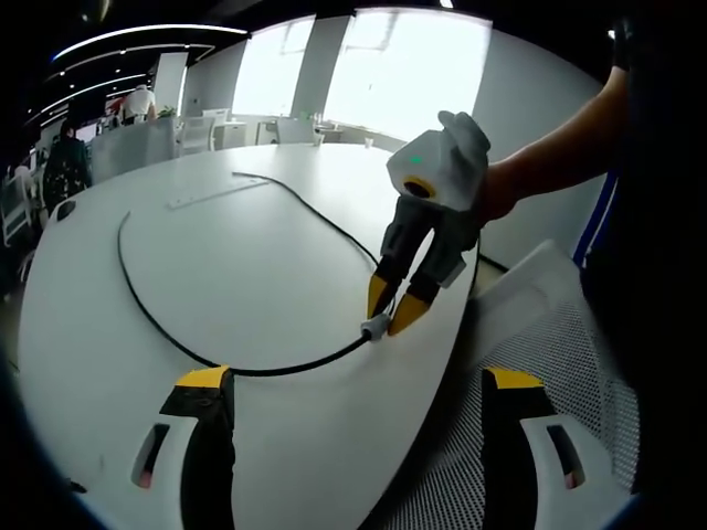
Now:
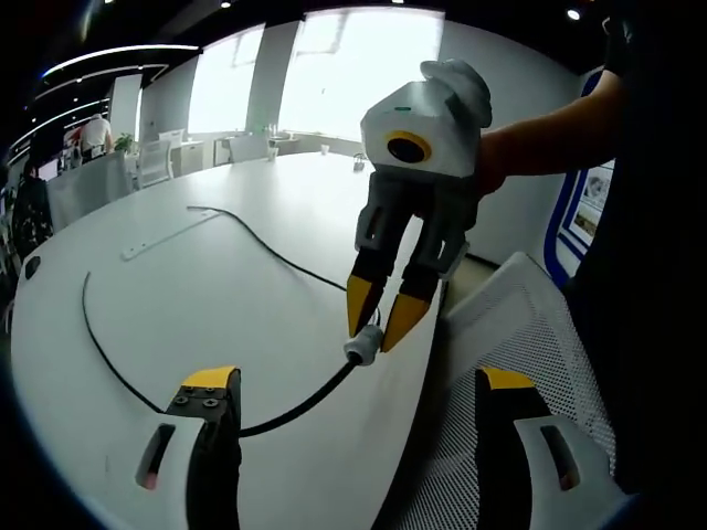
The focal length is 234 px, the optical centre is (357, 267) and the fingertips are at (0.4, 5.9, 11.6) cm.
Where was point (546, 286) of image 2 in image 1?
[574, 274]
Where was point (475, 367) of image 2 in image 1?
[501, 348]
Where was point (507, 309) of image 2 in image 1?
[536, 294]
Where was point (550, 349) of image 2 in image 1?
[575, 330]
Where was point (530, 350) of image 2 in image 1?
[557, 332]
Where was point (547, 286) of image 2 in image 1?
[575, 274]
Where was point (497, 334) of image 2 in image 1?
[525, 316]
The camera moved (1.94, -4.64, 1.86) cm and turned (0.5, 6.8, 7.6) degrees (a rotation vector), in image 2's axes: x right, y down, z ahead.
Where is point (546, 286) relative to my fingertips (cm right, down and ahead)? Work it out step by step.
Match in image 1: (574, 274)
Lens distortion: too large to triangulate
Depth by eye ≈ 20.8 cm
Right of the camera ≈ 22.2 cm
Down from the camera ≈ 2.2 cm
Offset = (right, down, depth) - fingertips = (22.2, 2.2, 20.8) - (0.4, 5.9, 11.6) = (21.8, -3.7, 9.2) cm
Would the fingertips close on that exact spot? no
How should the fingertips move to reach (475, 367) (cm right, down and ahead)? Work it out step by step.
Match in image 1: (501, 348)
Lens distortion: too large to triangulate
Depth by eye ≈ 24.6 cm
Right of the camera ≈ 14.8 cm
Down from the camera ≈ 12.4 cm
Offset = (right, down, depth) - fingertips = (14.8, 12.4, 24.6) - (0.4, 5.9, 11.6) = (14.4, 6.5, 13.0) cm
Would the fingertips close on that exact spot? no
